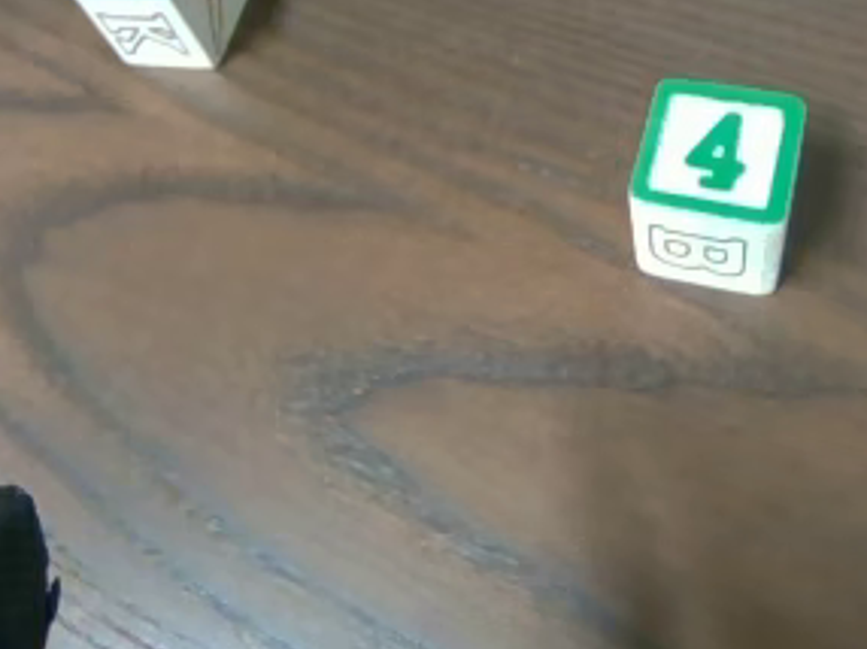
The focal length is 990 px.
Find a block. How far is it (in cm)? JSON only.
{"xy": [716, 165], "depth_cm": 18.7}
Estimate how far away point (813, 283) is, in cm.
20.3
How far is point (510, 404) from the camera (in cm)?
20.1
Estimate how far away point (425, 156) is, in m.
0.23
